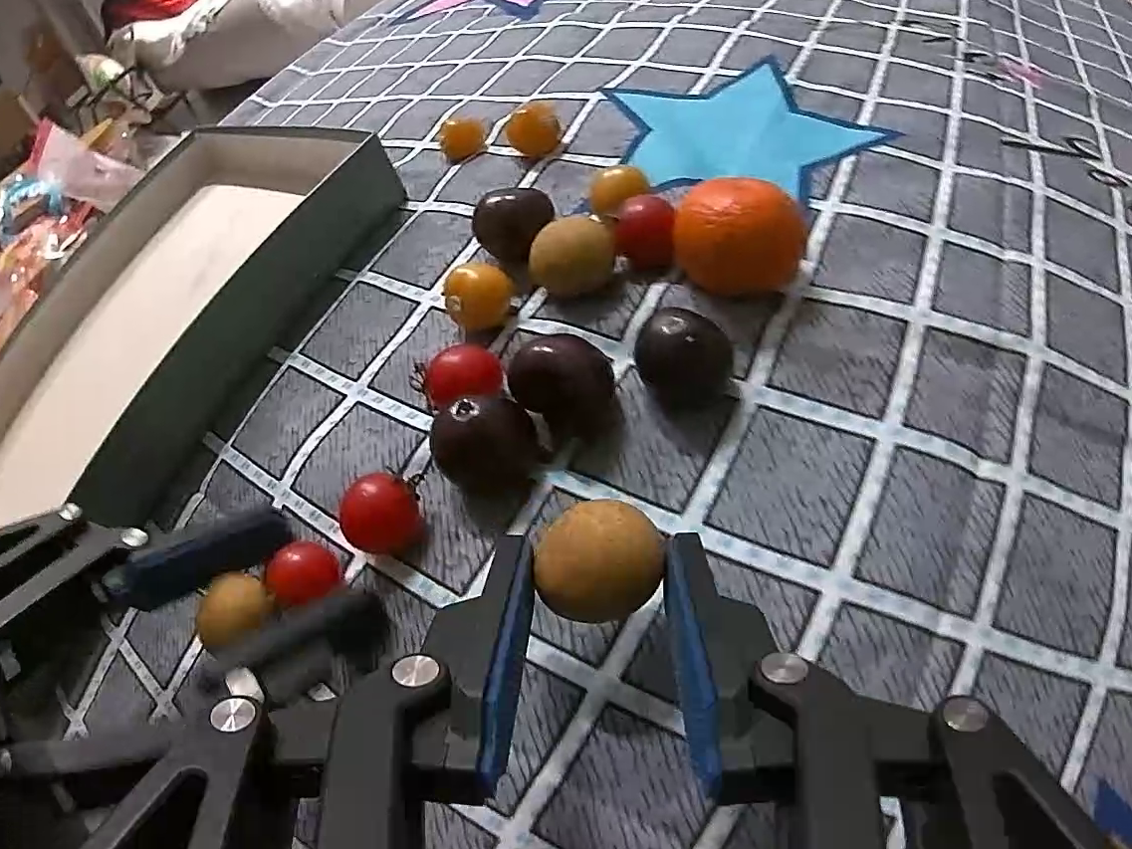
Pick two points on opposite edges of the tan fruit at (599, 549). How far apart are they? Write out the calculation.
True span ≈ 2.5 cm
Edges: (595, 624), (602, 499)
Apparent span = √((602 − 595)² + (624 − 499)²) = 125 px
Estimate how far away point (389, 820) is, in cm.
4.9
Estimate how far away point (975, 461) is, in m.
0.138
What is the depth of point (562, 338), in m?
0.161
